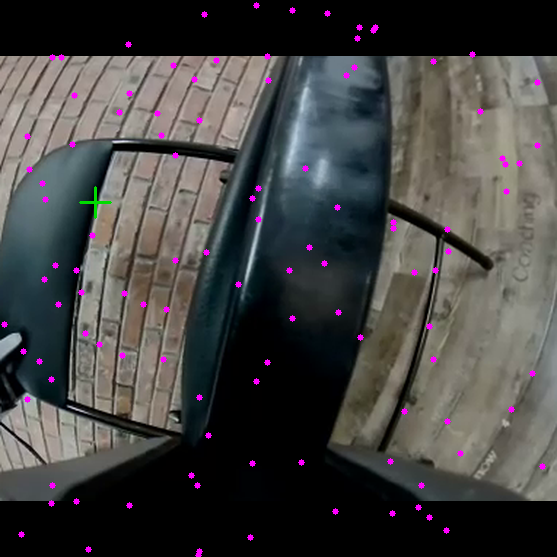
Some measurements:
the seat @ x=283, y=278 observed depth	3 inches
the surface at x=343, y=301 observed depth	3 inches
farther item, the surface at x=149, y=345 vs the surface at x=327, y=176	The surface at x=149, y=345
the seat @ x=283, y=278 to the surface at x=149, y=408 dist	28 inches
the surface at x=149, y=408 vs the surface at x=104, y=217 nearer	The surface at x=104, y=217
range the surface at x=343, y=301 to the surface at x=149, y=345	23 inches
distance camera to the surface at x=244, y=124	23 inches
